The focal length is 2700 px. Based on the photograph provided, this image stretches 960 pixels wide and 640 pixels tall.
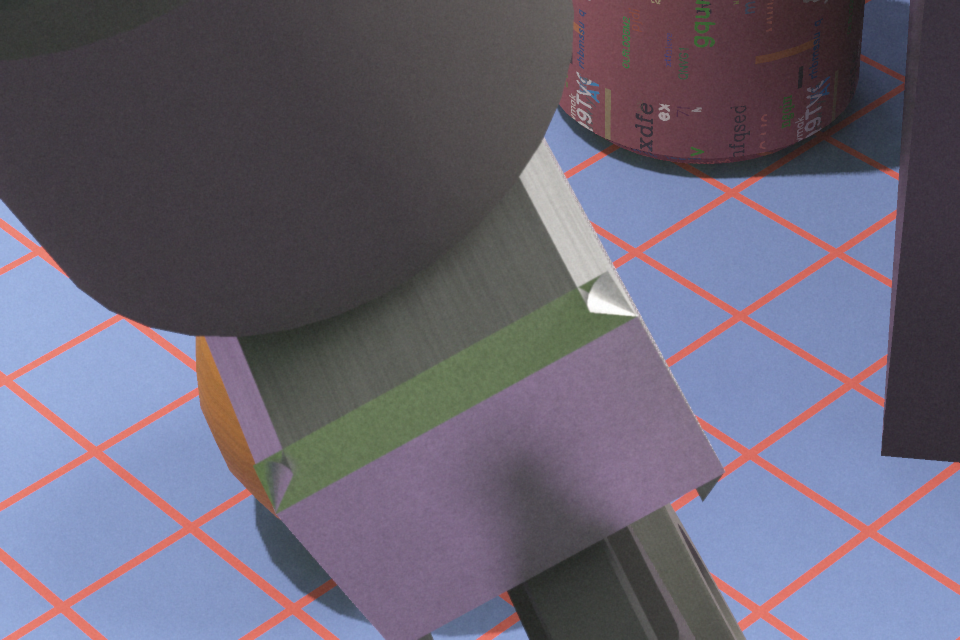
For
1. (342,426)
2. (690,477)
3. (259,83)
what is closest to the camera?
(259,83)

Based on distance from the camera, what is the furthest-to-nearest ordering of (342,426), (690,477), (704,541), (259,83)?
1. (704,541)
2. (690,477)
3. (342,426)
4. (259,83)

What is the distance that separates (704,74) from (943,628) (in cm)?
15.7

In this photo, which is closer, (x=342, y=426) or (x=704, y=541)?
(x=342, y=426)

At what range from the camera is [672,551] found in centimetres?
38.0

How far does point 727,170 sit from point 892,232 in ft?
0.145

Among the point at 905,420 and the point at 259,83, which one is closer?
the point at 259,83

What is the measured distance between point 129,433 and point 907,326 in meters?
0.166

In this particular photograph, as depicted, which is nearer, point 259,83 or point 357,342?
point 259,83

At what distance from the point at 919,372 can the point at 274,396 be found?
0.301m

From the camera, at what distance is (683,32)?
615mm

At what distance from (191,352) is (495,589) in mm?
314

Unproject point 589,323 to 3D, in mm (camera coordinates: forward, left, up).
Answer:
(262, -11, 0)

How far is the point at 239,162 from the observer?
0.806ft

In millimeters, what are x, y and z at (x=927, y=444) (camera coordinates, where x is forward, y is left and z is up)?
(560, -93, -26)

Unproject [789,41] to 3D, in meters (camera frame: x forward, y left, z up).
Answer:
(0.621, -0.071, 0.064)

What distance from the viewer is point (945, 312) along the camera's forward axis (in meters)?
0.538

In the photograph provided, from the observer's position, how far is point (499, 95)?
10.25 inches

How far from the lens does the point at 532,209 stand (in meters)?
0.269

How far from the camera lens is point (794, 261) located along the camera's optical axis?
616 mm

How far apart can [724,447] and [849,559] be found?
1.61 inches

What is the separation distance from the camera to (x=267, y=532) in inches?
21.66

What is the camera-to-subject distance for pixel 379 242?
26.0 cm
